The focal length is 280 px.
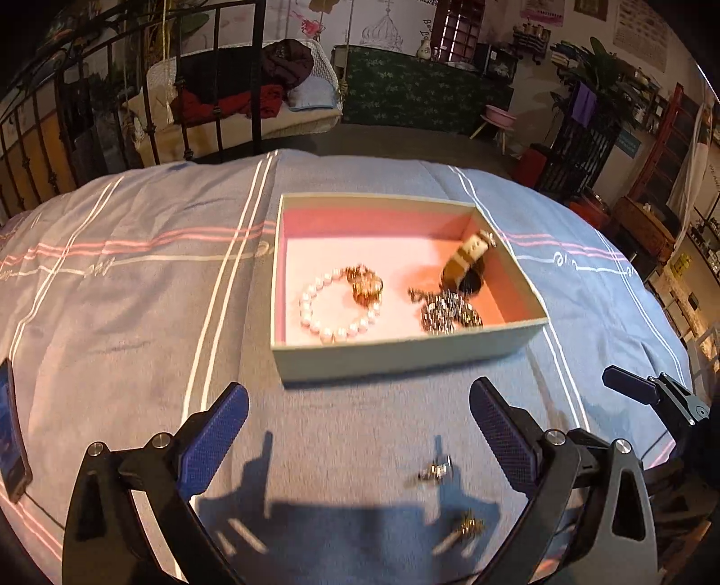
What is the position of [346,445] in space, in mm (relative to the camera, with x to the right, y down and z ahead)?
(-8, 86, 152)

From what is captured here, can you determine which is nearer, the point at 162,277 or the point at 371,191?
the point at 162,277

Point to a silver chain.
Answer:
(450, 310)

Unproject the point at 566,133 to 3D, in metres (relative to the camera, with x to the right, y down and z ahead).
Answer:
(1.333, -1.098, 1.147)

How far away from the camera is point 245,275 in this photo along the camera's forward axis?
0.240 metres

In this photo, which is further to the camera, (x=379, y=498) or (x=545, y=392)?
(x=545, y=392)

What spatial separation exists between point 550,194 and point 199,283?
2.274 m

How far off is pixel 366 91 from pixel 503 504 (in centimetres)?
253.9

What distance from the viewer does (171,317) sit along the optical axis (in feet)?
0.659

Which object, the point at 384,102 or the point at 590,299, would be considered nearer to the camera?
the point at 590,299

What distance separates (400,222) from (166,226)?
0.925 ft

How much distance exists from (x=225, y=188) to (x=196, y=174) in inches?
4.03

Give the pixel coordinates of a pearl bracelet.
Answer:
(315, 315)

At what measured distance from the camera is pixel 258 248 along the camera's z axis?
0.850 feet

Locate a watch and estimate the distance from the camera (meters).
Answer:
(467, 261), 0.211 meters

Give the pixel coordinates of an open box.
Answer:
[405, 357]

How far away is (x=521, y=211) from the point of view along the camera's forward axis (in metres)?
0.367

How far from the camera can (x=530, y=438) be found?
0.066 metres

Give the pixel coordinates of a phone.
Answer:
(11, 428)

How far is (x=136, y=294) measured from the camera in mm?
207

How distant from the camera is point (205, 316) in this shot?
0.208m

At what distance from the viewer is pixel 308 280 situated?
0.231 m
